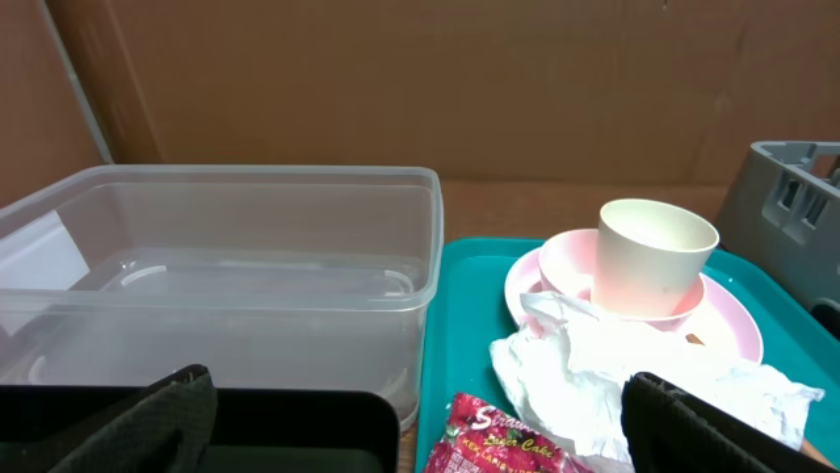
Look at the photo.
Operator: If x increases rightward in the image, is the image x of the whitish cup at (654, 256) minus the image x of the wrapper at (505, 440) positive or negative?
Robot: positive
Operator: Suppose a bug flipped the camera feed horizontally. Would the whitish cup at (654, 256) then show up to the right or left of the wrapper at (505, 440)?
Robot: left
Operator: If y increases upward from the bottom of the image, is the y of the whitish cup at (654, 256) minus the y of the wrapper at (505, 440) negative or positive?
Robot: positive
Operator: Which side edge of the image, left or right, would the pink bowl at (567, 270) reach first if pushed sideways along the shortest route out?
Robot: right
